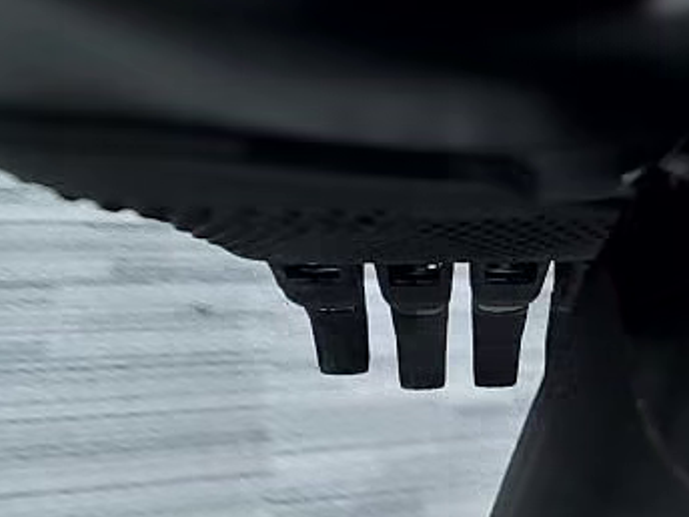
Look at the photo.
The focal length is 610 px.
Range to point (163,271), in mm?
About 646 millimeters from the camera.

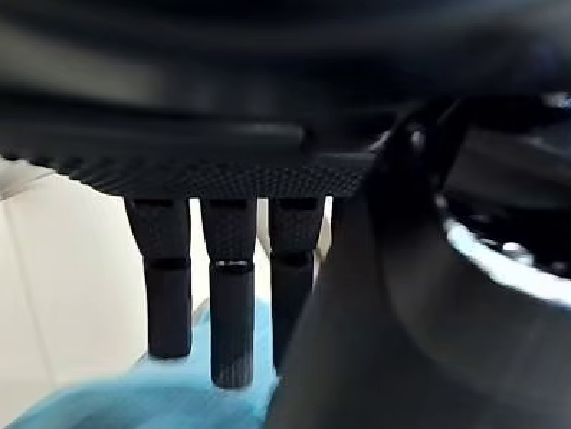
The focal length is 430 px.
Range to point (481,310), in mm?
About 66 millimeters from the camera.

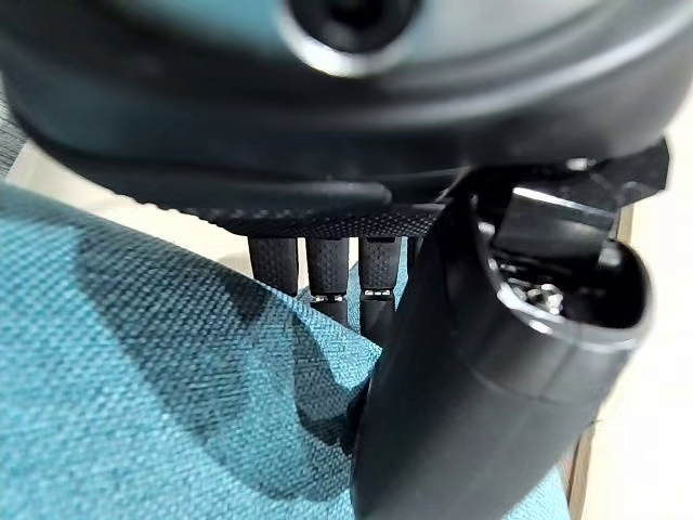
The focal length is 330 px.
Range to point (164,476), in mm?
About 72 millimeters from the camera.

